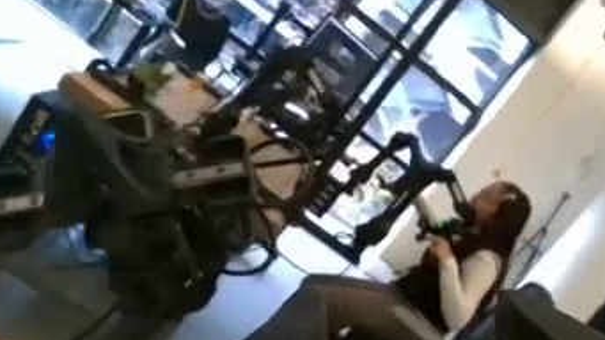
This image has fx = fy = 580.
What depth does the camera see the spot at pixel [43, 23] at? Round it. 4.4 m
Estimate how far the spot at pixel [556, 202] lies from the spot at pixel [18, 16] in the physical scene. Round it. 4.3 m
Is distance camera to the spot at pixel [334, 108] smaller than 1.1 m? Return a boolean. False
